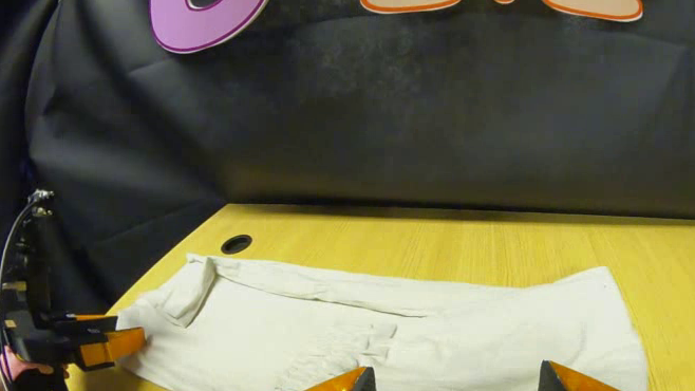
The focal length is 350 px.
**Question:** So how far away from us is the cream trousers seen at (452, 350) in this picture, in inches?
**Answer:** The camera is 9.9 inches from the cream trousers seen at (452, 350).

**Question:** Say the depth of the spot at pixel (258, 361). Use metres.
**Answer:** Approximately 0.282 metres.

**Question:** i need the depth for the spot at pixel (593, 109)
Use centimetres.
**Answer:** 34.6 centimetres.

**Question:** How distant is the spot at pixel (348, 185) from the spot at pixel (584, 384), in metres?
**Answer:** My estimate is 0.485 metres.

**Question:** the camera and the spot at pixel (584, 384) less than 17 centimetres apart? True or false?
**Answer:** True

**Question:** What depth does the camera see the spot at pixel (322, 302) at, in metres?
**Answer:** Maybe 0.352 metres.

